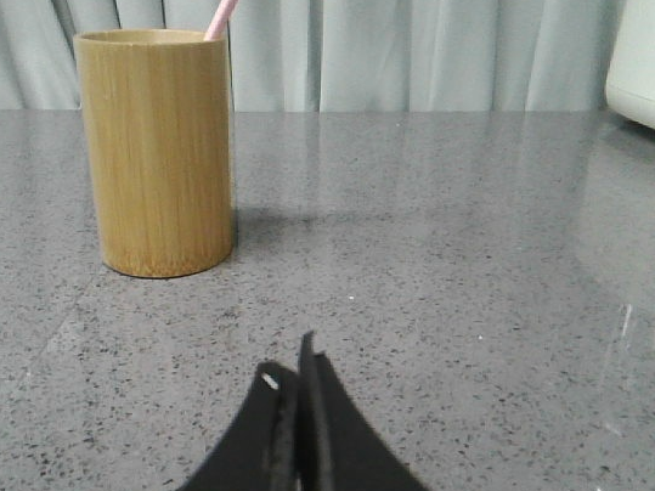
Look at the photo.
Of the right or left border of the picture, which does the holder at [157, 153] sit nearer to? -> left
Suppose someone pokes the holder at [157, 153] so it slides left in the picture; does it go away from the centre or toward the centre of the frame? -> away from the centre
